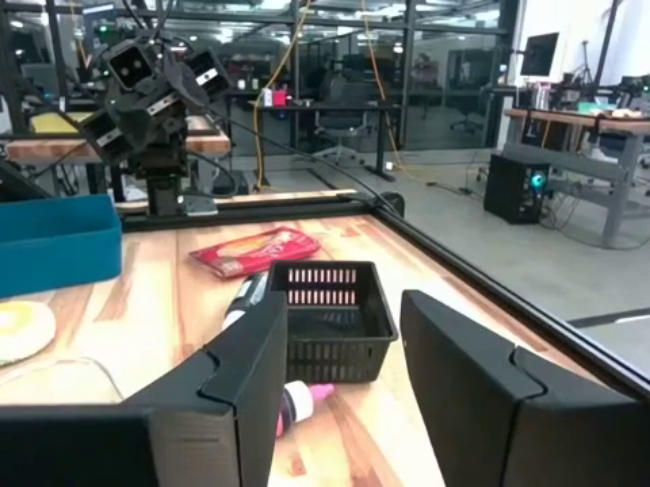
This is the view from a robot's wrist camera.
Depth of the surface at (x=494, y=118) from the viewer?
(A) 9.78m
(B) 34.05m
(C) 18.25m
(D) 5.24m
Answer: D
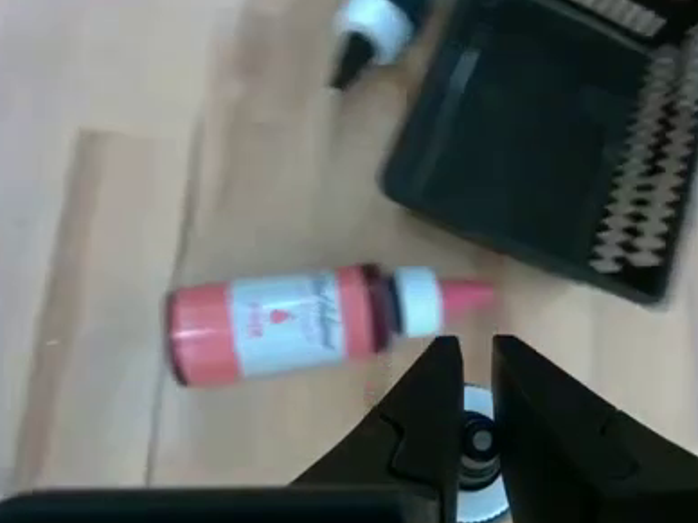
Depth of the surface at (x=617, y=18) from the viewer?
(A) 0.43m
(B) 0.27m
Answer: B
